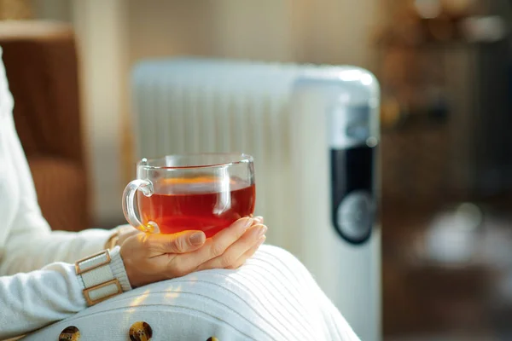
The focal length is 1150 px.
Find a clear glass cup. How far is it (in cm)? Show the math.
Position in the image: (189, 193)
Opposite edges: (123, 203), (254, 184)
Span in the image = √((254 − 123)² + (203 − 184)²) = 132 px
Physical span ≈ 11.6 cm
Distance from the camera = focal length × physical span ÷ span in the image = 1150 × 11.6 ÷ 132 = 101.1 cm
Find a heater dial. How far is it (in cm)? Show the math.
Position in the image: (355, 216)
Opposite edges: (351, 239), (360, 191)
Span in the image = √((360 − 351)² + (239 − 191)²) = 49 px
Physical span ≈ 6.9 cm
Distance from the camera = focal length × physical span ÷ span in the image = 1150 × 6.9 ÷ 49 = 161.9 cm
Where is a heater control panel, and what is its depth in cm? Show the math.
Position in the image: (352, 172)
Opposite edges: (351, 107), (354, 242)
Span in the image = √((354 − 351)² + (242 − 107)²) = 135 px
Physical span ≈ 18.7 cm
Distance from the camera = focal length × physical span ÷ span in the image = 1150 × 18.7 ÷ 135 = 159.3 cm
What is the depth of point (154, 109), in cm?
197.4
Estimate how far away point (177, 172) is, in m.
1.00
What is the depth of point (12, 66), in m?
1.89
